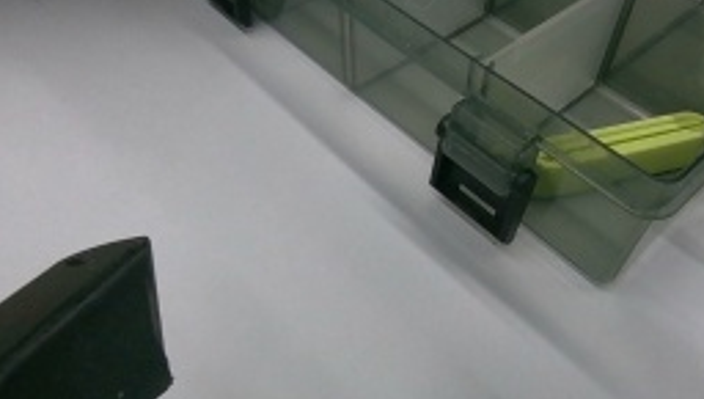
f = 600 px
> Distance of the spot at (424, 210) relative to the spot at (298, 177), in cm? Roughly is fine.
4 cm.
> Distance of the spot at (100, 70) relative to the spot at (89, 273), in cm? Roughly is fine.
14 cm.
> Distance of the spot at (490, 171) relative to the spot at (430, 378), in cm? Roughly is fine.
5 cm.
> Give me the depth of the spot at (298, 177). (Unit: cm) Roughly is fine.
17 cm.
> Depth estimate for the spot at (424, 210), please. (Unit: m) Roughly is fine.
0.16 m.
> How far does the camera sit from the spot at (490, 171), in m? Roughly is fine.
0.14 m.
